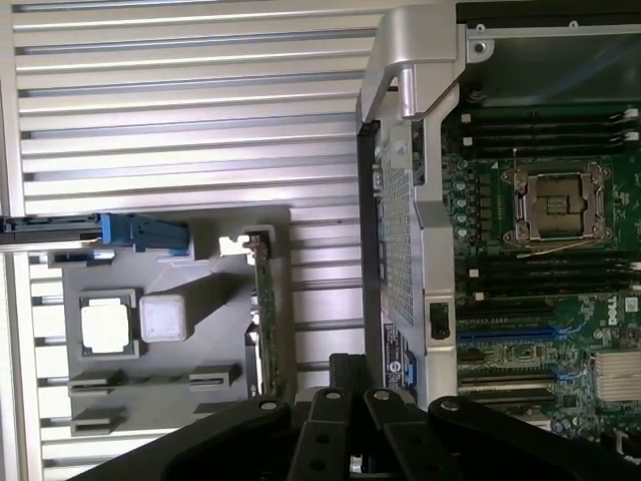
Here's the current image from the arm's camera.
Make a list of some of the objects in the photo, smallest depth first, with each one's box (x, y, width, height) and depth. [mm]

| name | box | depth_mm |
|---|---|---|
| silver computer case | [357, 2, 284, 405] | 208 |
| white square block | [140, 295, 51, 48] | 235 |
| blue plastic part | [99, 213, 90, 43] | 249 |
| green motherboard | [443, 105, 198, 334] | 356 |
| blue plastic part | [457, 327, 102, 17] | 358 |
| grey plastic board | [63, 206, 232, 224] | 375 |

